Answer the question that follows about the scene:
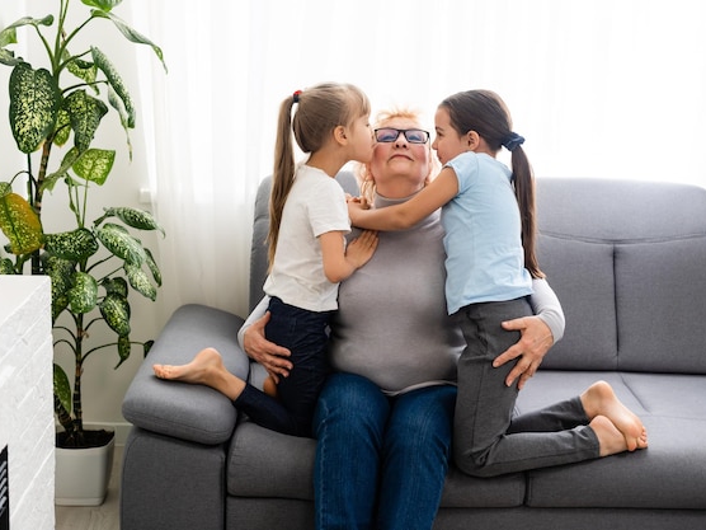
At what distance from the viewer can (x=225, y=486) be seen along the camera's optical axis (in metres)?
2.38

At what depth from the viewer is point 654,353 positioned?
295 cm

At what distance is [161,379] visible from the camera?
246 centimetres

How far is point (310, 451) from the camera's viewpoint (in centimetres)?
236

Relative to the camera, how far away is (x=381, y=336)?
249 cm

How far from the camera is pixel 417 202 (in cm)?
246

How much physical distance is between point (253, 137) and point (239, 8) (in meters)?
0.40

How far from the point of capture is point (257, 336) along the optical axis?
2535 millimetres

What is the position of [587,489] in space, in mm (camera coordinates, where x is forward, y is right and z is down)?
(2366, 564, 541)

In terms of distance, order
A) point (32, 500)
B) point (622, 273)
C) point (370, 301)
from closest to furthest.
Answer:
point (32, 500)
point (370, 301)
point (622, 273)

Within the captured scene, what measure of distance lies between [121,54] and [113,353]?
99 cm

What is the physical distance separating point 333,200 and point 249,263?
86 cm

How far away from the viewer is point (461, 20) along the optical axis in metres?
3.11

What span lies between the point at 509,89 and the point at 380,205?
0.80 m

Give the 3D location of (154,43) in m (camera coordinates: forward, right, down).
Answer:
(2.89, -0.58, -0.65)

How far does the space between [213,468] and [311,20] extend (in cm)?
145

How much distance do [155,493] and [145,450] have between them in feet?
0.36

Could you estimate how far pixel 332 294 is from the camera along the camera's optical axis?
98.6 inches

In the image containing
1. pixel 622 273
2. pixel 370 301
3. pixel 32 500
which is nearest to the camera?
pixel 32 500

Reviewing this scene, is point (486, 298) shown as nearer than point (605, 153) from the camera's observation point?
Yes

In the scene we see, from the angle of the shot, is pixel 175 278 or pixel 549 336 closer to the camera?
pixel 549 336

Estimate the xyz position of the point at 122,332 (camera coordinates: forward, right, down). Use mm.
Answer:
(2733, -639, 187)

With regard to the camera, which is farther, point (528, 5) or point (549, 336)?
point (528, 5)
